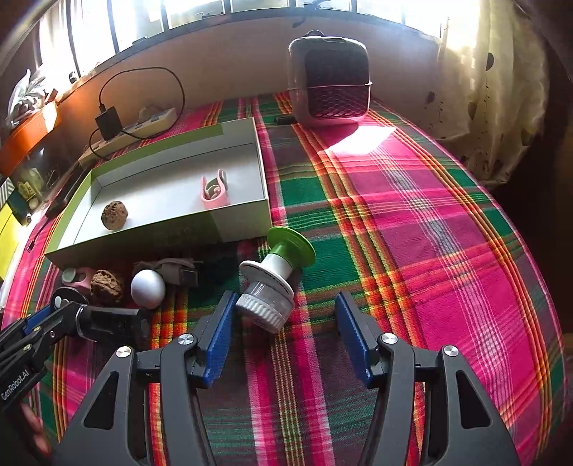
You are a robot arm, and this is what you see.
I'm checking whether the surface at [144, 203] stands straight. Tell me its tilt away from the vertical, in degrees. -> 88
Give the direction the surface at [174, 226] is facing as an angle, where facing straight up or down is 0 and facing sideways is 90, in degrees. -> 89
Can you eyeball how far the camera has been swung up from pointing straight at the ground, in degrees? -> 40
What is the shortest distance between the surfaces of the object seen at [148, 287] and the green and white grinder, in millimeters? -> 55
